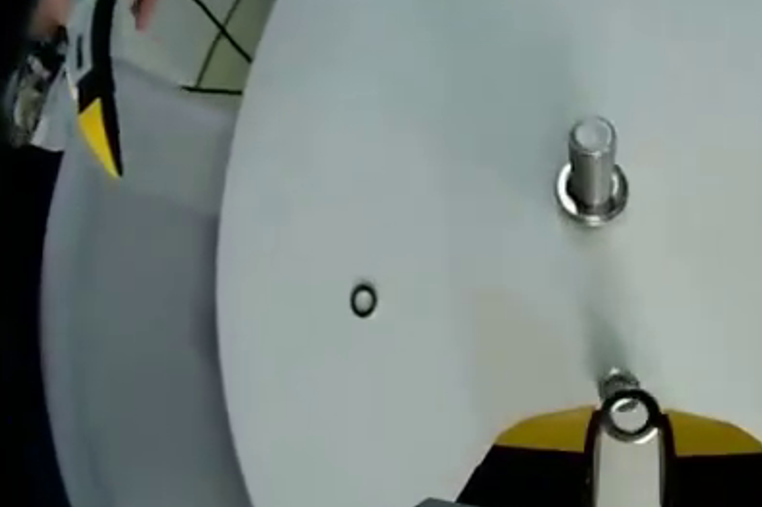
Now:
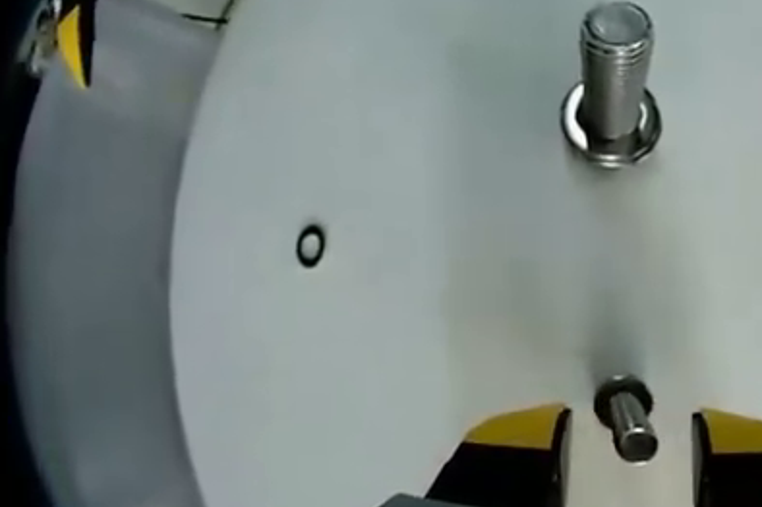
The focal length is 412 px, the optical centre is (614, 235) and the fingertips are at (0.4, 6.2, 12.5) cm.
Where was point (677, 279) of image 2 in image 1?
[653, 306]
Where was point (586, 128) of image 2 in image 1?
[574, 197]
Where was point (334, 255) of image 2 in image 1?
[382, 306]
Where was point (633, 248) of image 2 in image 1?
[617, 286]
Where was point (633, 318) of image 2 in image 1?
[623, 340]
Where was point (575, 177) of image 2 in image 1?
[568, 234]
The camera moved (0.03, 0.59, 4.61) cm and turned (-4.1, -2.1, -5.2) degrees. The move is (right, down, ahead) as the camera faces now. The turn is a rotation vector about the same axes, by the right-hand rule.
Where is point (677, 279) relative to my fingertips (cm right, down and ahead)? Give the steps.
Same point in image 1: (653, 306)
Lens distortion: small
Without the rotation = (653, 306) rotated by (4.1, 2.1, 5.2) degrees = (663, 280)
Shift in x = 663 - 677 = -14 px
Pixels from centre = 663 - 614 = 49 px
Depth = (focal length * move right - pixels from centre * move ahead) / shift = (412 * 0.03 - 49 * 4.61) / (-14) = (12.36 - 225.89) / (-14) = -213.53 / (-14) = 15.3 cm
Right of the camera = (x - centre x) * depth / focal length = (677 - 614) * 15.3 / 412 = 2.3 cm
Down from the camera = (y - centre y) * depth / focal length = (279 - 235) * 15.3 / 412 = 1.6 cm
Offset = (right, down, depth) - fingertips = (2.3, 1.6, 15.3) - (0.4, 6.2, 12.5) = (1.9, -4.6, 2.8) cm
Is that point where the fingertips would close? no
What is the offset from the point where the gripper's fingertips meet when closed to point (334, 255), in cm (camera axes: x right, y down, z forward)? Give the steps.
Same point in image 1: (382, 306)
Lens distortion: too large to triangulate
Estimated depth: about 14.5 cm
Right of the camera: about -11.9 cm
Down from the camera: about 0.8 cm
Offset = (right, down, depth) - fingertips = (-11.9, 0.8, 14.5) - (0.4, 6.2, 12.5) = (-12.3, -5.4, 2.0) cm
Is that point where the fingertips would close? no
